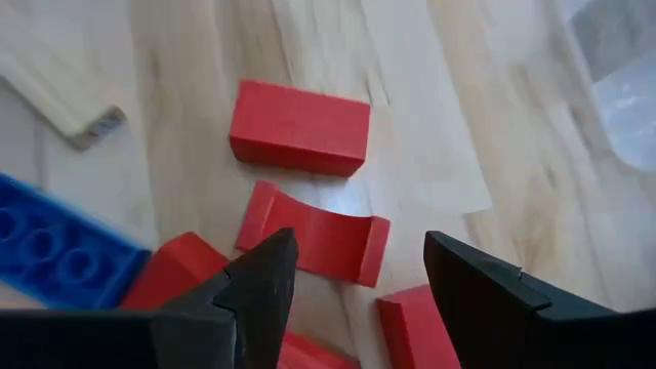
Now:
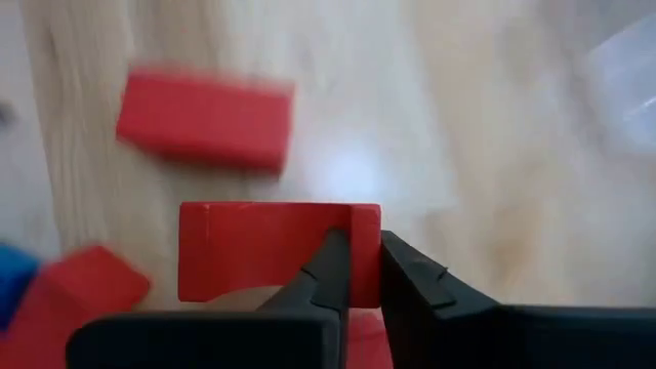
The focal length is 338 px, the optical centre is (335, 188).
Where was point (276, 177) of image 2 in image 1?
[343, 180]
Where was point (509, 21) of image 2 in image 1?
[524, 59]
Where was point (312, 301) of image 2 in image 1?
on the gripper
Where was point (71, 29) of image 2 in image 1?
[170, 53]
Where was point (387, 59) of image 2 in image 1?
[430, 87]
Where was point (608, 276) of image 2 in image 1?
[623, 271]
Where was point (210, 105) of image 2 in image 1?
[304, 113]
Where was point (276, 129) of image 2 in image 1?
[358, 134]
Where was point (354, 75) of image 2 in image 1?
[403, 98]
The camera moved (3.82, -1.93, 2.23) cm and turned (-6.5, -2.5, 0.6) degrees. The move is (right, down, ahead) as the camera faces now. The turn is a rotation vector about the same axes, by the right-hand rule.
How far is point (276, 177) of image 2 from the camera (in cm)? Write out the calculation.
In image 1: (343, 180)
Lens distortion: small
With the camera's turn undone = (343, 180) rotated by (6.5, 2.5, -0.6) degrees = (358, 141)
Shift in x = 358 - 276 = 82 px
Pixels from centre = 358 - 335 = 23 px
Depth = (focal length * move right - pixels from centre * move ahead) / shift = (338 * 3.82 - 23 * 2.23) / 82 = (1291.16 - 51.29) / 82 = 1239.87 / 82 = 15.1 cm
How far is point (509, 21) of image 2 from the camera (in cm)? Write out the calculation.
In image 1: (524, 59)
Lens distortion: small
With the camera's turn undone = (524, 59) rotated by (6.5, 2.5, -0.6) degrees = (553, 6)
Shift in x = 553 - 509 = 44 px
Pixels from centre = 553 - 335 = 218 px
Depth = (focal length * move right - pixels from centre * move ahead) / shift = (338 * 3.82 - 218 * 2.23) / 44 = (1291.16 - 486.14) / 44 = 805.02 / 44 = 18.3 cm
